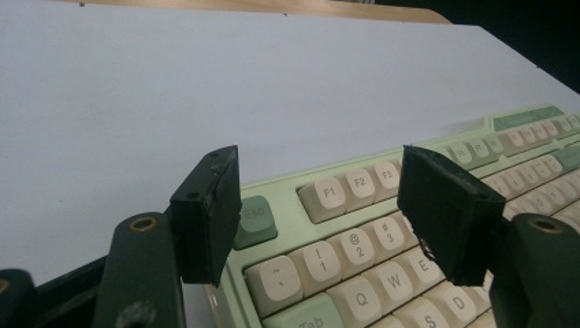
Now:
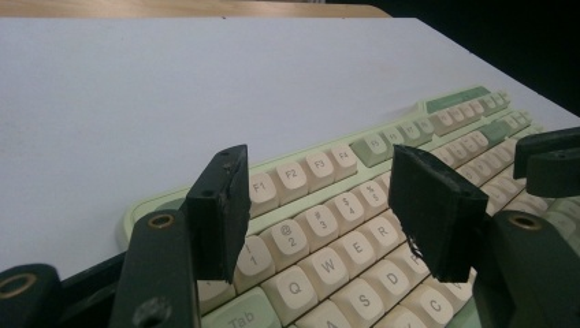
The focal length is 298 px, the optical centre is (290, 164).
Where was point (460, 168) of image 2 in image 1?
[529, 193]
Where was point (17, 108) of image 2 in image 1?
[96, 89]
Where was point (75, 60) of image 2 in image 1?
[147, 47]
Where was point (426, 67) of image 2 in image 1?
[489, 80]
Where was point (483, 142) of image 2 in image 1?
[557, 168]
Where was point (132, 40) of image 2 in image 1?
[198, 31]
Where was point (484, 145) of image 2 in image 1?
[558, 171]
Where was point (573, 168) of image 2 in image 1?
out of view
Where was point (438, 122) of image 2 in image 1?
[508, 141]
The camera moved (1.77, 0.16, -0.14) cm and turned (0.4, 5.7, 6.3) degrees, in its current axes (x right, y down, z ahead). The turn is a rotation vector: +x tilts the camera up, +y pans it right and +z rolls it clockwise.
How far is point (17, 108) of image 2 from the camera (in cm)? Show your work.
In image 1: (96, 89)
Lens distortion: small
Corrected for the turn = (96, 89) rotated by (-0.4, -5.7, -6.3) degrees = (43, 111)
Parallax in x = 43 - 17 = 26 px
Pixels from centre = 43 - 290 = -247 px
Depth = (focal length * move right - pixels from centre * move ahead) / parallax = (298 * 1.77 - (-247) * (-0.14)) / 26 = (527.46 - 34.58) / 26 = 492.88 / 26 = 19.0 cm
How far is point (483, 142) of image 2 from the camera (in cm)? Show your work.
In image 1: (557, 168)
Lens distortion: small
Corrected for the turn = (557, 168) rotated by (-0.4, -5.7, -6.3) degrees = (507, 144)
Parallax in x = 507 - 483 = 24 px
Pixels from centre = 507 - 290 = 217 px
Depth = (focal length * move right - pixels from centre * move ahead) / parallax = (298 * 1.77 - 217 * (-0.14)) / 24 = (527.46 - (-30.38)) / 24 = 557.84 / 24 = 23.2 cm
